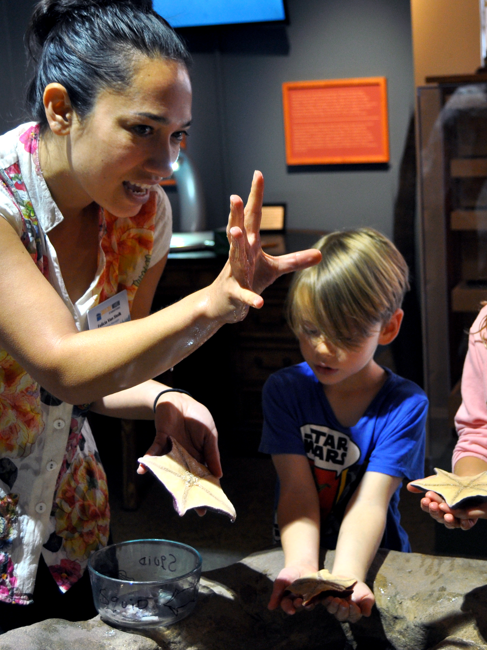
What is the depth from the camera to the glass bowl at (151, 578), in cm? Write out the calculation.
Edges: (88, 571), (201, 571)
Physical size across the view ~ 16.5 cm
Size in the image = 201 - 88 = 113 px
Focal length ~ 830 px
Distance from the camera = focal length * physical size / size in the image = 830 * 16.5 / 113 = 121.2 cm
